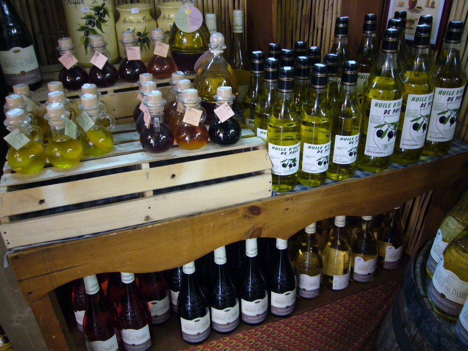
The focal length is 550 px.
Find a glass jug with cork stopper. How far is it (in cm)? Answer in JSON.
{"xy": [23, 143], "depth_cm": 101.2}
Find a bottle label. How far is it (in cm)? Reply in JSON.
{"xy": [382, 127], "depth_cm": 117.1}
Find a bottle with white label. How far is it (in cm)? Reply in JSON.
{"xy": [381, 108], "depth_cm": 115.5}
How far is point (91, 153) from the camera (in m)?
1.09
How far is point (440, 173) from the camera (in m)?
1.29
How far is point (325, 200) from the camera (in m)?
1.18
